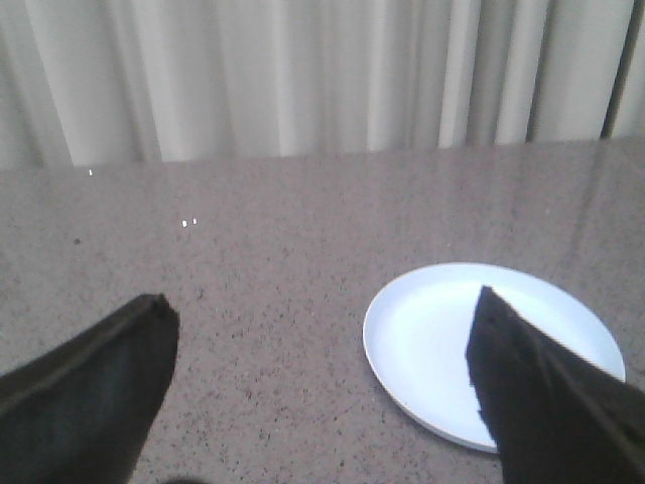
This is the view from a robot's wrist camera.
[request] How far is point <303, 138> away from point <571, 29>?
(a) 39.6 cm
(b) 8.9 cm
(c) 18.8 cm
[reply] (a) 39.6 cm
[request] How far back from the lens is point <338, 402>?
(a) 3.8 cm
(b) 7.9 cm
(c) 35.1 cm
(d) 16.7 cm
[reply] (c) 35.1 cm
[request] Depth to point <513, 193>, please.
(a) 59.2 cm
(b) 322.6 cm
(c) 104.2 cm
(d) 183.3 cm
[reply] (a) 59.2 cm
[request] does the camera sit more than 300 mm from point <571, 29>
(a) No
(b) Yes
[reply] (b) Yes
